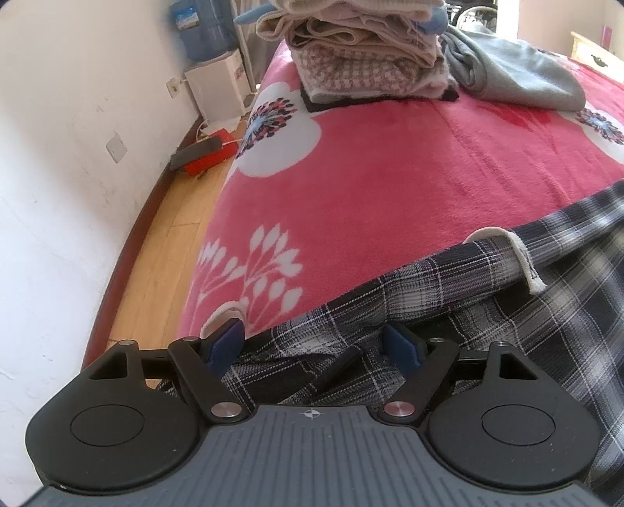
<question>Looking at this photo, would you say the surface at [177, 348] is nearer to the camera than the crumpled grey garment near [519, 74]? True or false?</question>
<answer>True</answer>
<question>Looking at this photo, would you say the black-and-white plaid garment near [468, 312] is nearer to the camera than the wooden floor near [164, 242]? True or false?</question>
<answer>True</answer>
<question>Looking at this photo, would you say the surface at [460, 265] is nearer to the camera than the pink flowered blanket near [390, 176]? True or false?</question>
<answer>True</answer>
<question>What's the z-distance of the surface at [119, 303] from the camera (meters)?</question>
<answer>0.809 meters</answer>
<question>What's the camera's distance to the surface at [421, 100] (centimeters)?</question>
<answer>31.1 centimeters</answer>
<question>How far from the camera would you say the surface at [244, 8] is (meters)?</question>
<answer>1.075 meters</answer>
